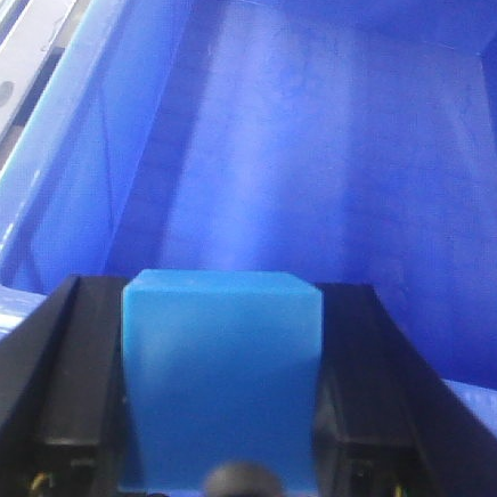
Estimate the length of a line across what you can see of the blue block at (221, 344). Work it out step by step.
Physical span: about 3.2 cm
Opposite edges: (219, 464), (223, 272)
Span in pixels = sqrt((223 - 219)^2 + (464 - 272)^2) = 192 px
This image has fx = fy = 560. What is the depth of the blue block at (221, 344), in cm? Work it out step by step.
Depth = focal length * physical span / span in pixels = 560 * 3.2 / 192 = 9.3 cm
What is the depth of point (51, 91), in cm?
25.7
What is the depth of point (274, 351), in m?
0.090
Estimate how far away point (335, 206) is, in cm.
44.7
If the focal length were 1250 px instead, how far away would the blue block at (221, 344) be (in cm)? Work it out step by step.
Depth = focal length * physical span / span in pixels = 1250 * 3.2 / 192 = 20.8 cm
